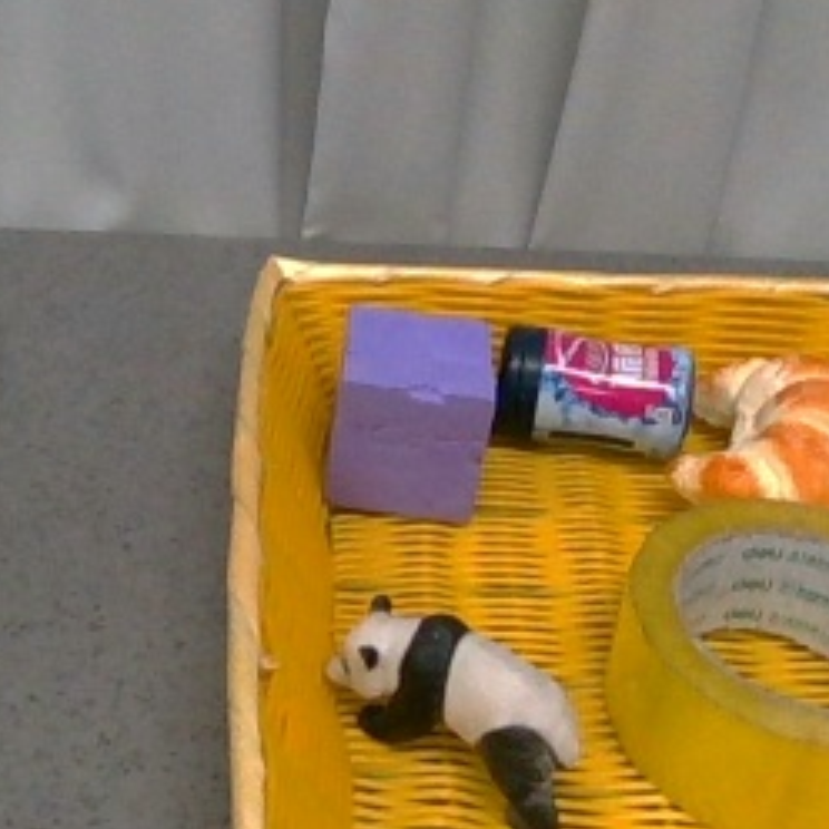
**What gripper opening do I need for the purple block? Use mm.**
58 mm

